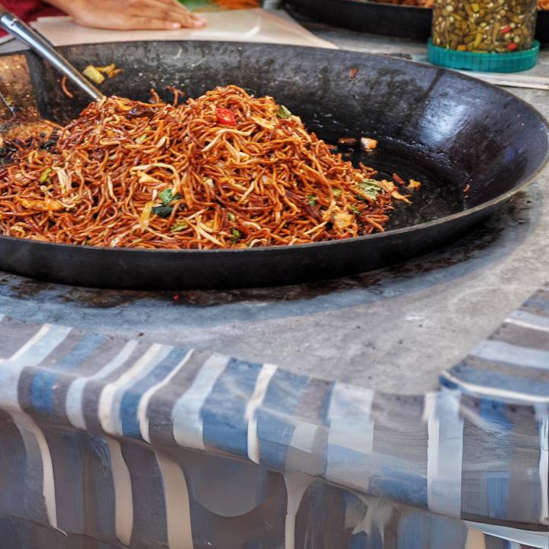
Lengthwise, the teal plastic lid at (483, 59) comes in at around 0.13 metres.
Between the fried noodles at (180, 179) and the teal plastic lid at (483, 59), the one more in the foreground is the fried noodles.
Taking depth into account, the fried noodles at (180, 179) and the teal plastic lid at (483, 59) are 0.57 metres apart.
